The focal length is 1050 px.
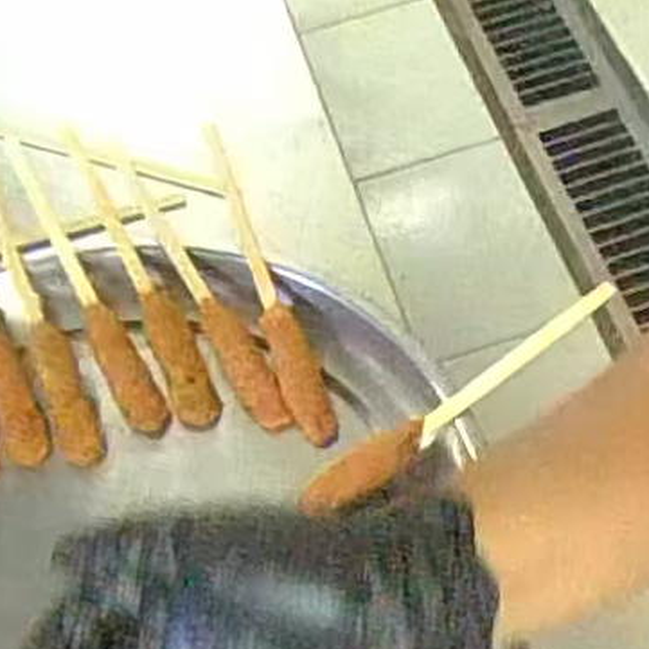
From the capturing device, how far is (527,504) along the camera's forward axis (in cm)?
35.7

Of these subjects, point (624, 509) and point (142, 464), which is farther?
point (142, 464)

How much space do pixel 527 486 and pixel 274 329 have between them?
292mm

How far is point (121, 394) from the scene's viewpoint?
2.071 ft

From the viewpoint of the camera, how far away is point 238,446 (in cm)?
61.8

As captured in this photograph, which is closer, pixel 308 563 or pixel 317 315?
pixel 308 563

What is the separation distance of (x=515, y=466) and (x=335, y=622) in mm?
82

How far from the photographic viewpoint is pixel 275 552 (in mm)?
339

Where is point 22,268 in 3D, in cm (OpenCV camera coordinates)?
(-19.0, -3.5, 69.0)

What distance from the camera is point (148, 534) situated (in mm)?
340

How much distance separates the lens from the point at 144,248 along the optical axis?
26.21 inches

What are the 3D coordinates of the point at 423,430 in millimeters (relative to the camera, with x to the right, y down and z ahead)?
(53, 57, 564)

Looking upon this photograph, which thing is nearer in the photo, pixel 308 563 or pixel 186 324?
pixel 308 563

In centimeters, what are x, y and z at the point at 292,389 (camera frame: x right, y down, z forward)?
(-1.8, 3.8, 61.5)

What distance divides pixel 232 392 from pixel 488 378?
6.10 inches

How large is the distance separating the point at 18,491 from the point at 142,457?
74 mm

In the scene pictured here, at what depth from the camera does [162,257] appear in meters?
0.658

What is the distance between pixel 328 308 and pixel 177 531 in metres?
0.306

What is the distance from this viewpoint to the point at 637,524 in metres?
0.357

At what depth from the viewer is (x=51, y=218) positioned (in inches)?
27.11

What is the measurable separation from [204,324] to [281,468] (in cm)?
10.0
